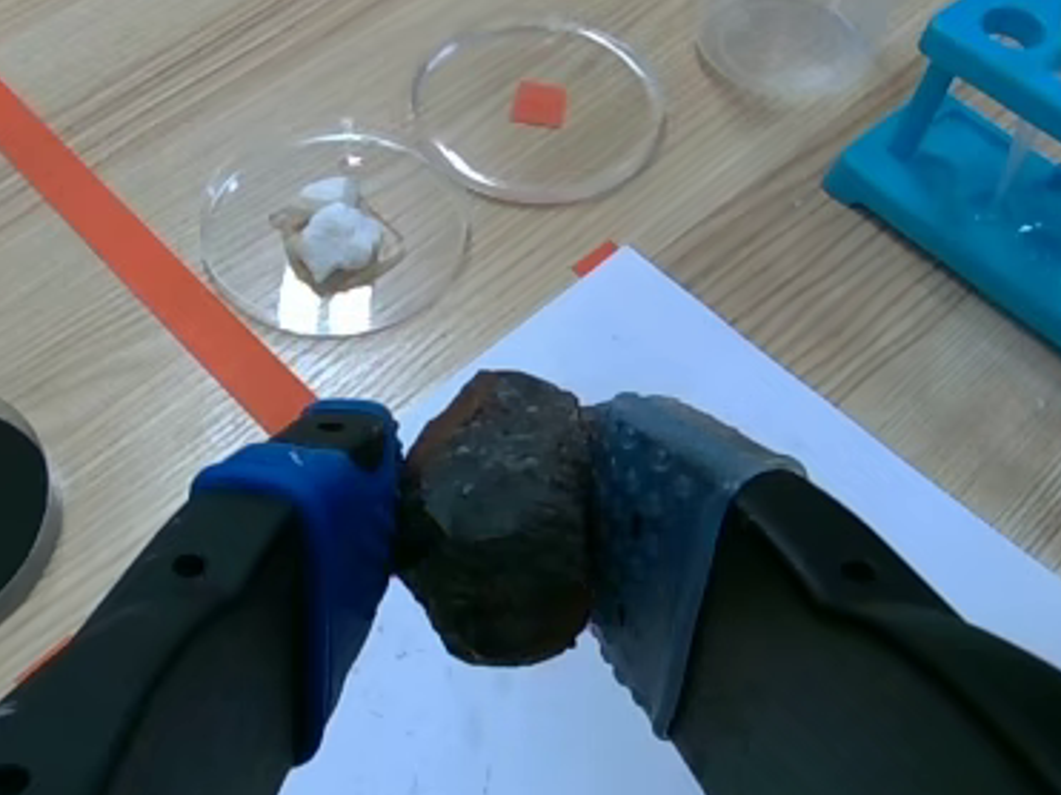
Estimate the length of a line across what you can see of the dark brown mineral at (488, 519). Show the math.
True span ≈ 2.1 cm
Edge pixels: (398, 519), (590, 519)
Span in pixels = 590 − 398 = 192 px
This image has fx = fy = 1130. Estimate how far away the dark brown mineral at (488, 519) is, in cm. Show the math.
Distance from the camera = focal length × true span ÷ span in pixels = 1130 × 2.1 ÷ 192 = 12.4 cm
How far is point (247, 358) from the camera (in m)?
0.36
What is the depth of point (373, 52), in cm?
43.6
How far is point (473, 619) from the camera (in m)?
0.13
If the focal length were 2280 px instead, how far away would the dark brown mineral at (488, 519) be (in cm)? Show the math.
Distance from the camera = focal length × true span ÷ span in pixels = 2280 × 2.1 ÷ 192 = 24.9 cm
